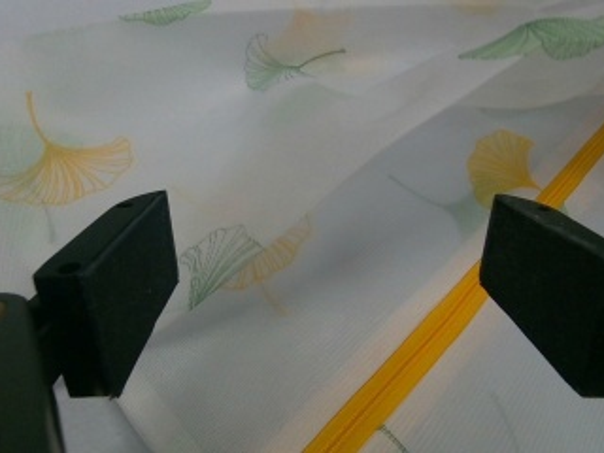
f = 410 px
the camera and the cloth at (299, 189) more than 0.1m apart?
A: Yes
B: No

A

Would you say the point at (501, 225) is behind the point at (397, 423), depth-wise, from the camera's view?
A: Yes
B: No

B

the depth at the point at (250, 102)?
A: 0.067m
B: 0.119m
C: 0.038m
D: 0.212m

D

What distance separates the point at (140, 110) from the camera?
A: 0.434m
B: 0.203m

B

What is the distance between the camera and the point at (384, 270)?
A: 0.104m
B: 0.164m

B

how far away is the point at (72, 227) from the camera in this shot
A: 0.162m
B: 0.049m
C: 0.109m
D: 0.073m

A

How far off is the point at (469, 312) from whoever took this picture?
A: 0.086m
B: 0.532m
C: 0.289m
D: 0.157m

D

